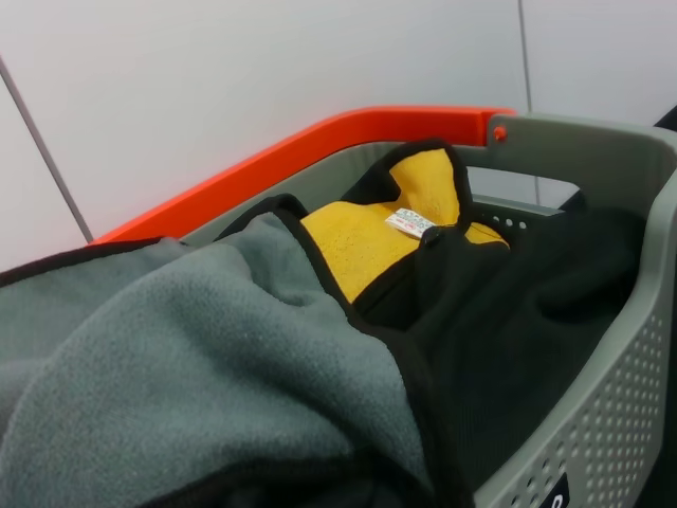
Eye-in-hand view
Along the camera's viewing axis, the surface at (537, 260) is 26.1 cm out.
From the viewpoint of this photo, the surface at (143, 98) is 34.3 cm away.
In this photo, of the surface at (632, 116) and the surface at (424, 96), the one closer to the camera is the surface at (424, 96).
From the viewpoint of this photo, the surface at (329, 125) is 42.1 cm away.
